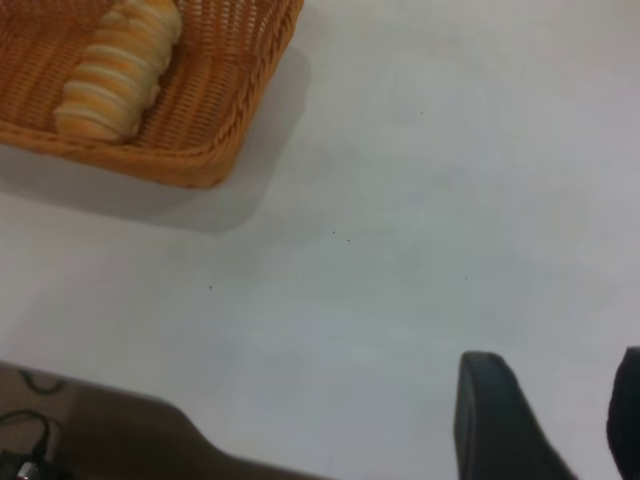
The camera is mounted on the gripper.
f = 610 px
Give me the depth of the spot at (310, 308). Tell me briefly.
Around 17.7 inches.
How far away from the viewer does the spot at (169, 181) sit? Tell me briefly.
It's 18.5 inches away.
Along the camera's depth axis, how much farther is the spot at (305, 86) than the spot at (206, 163)? Tell me briefly.
The spot at (305, 86) is 5.2 inches farther back.
